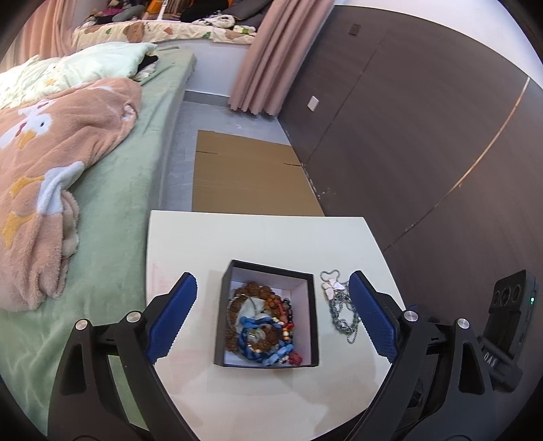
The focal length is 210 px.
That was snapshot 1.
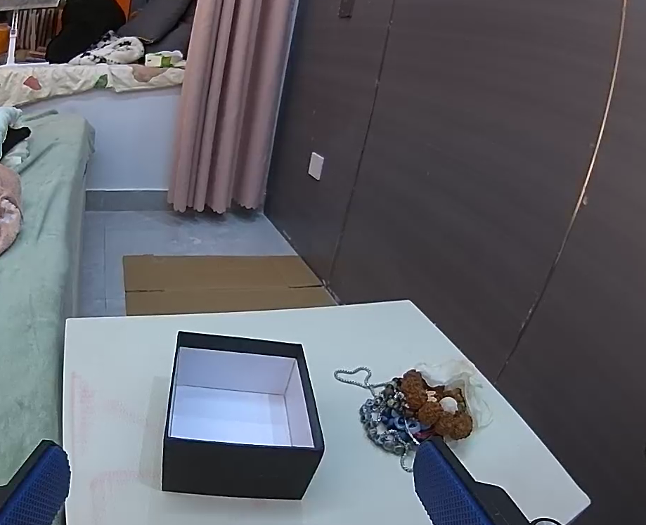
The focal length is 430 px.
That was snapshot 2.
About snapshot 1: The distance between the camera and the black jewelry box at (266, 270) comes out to 240 mm.
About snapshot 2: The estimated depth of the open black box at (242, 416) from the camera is 343 mm.
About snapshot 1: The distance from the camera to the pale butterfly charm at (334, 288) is 316 mm.
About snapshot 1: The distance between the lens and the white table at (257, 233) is 331 mm.
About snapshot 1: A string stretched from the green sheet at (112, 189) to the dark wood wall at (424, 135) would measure 945 mm.
